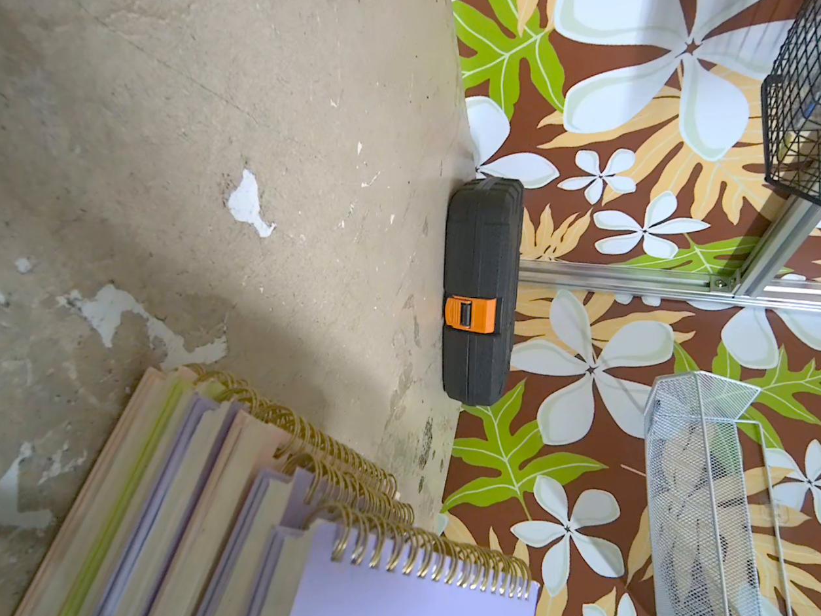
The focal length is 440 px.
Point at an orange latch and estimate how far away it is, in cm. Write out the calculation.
Position in the image: (471, 312)
Opposite edges: (445, 312), (495, 316)
Span in the image = sqrt((495 - 445)**2 + (316 - 312)**2) = 50 px
Physical span ~ 5.5 cm
Distance = focal length * physical span / span in the image = 440 * 5.5 / 50 = 48.4 cm
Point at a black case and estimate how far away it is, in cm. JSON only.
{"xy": [484, 208], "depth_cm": 45.4}
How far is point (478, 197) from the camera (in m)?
0.46
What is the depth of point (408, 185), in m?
0.36
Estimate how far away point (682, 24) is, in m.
0.41
